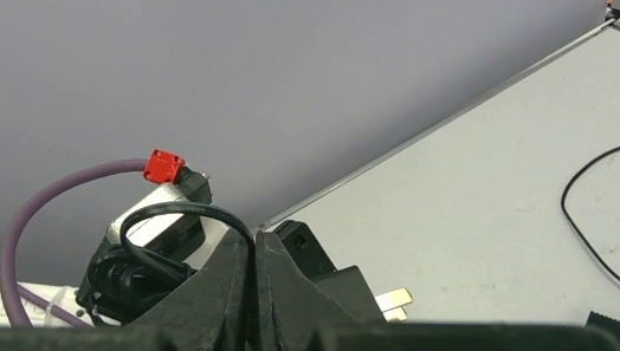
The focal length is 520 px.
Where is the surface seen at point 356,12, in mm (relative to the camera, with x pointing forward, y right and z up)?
(672, 59, 211)

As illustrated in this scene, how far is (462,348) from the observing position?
0.034 meters

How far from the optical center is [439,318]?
598 millimetres

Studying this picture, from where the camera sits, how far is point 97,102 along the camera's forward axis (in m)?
0.591

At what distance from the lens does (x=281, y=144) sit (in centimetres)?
74.4

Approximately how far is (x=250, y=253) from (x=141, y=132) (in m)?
0.561

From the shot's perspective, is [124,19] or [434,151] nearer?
[124,19]

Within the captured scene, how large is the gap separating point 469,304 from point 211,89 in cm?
40.1

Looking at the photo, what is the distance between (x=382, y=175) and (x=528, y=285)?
0.828 ft

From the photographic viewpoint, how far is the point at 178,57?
1.974ft

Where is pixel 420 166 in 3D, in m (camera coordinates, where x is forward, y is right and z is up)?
(0.756, 0.157, 0.014)

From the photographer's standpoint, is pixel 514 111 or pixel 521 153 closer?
pixel 521 153

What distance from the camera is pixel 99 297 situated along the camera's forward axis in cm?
30.9

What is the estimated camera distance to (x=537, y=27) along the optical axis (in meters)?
0.824

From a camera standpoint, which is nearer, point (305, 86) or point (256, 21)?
point (256, 21)

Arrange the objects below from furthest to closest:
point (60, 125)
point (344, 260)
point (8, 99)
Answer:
point (344, 260)
point (60, 125)
point (8, 99)

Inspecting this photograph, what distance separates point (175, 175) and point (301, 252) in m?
0.079

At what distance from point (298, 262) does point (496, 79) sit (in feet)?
2.236

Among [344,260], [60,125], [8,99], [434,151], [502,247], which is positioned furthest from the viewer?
[434,151]

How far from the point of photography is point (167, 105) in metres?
0.633

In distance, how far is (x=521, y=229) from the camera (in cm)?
64.2

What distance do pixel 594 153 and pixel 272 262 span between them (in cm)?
67.9

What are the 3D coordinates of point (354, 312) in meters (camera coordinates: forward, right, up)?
(0.264, 0.022, -0.070)
